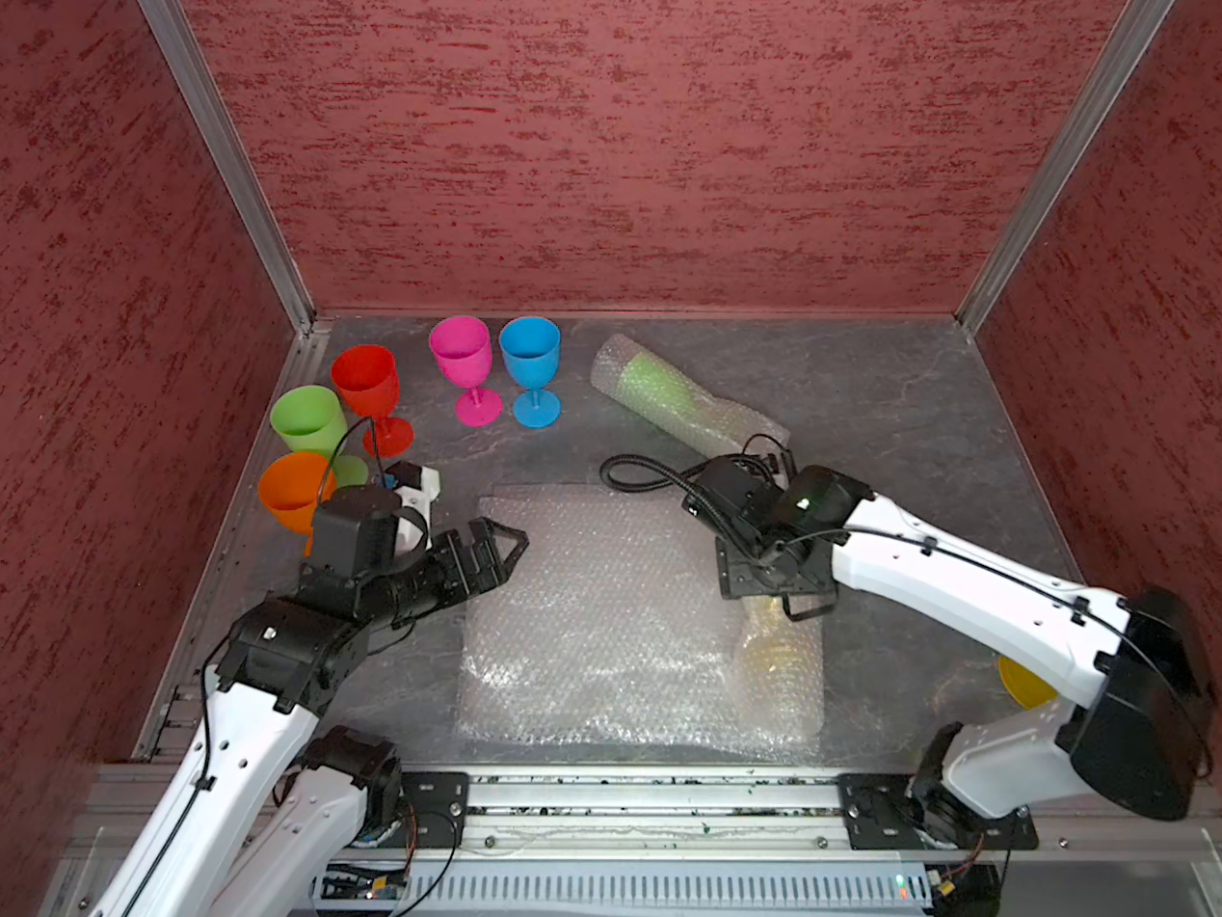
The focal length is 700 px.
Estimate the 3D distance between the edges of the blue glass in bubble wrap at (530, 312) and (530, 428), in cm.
19.6
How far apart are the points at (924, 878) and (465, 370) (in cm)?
79.0
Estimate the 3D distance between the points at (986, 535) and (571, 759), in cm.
63.6
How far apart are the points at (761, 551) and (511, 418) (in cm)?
59.6
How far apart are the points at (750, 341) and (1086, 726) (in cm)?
80.9
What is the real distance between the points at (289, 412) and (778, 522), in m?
0.671
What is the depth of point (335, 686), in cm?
51.5
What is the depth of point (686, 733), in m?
0.788
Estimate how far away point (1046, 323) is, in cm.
107.3
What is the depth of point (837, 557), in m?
0.531
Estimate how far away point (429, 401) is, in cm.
111.5
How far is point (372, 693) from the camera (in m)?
0.837
